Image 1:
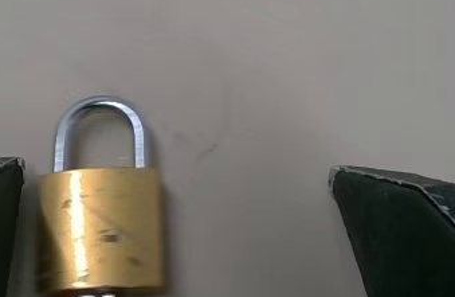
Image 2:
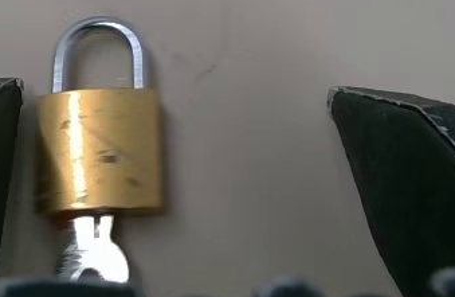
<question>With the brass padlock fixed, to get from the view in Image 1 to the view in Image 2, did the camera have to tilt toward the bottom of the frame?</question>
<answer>yes</answer>
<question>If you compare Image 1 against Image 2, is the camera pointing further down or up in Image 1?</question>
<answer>up</answer>
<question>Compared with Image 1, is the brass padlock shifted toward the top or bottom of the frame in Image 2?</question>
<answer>top</answer>
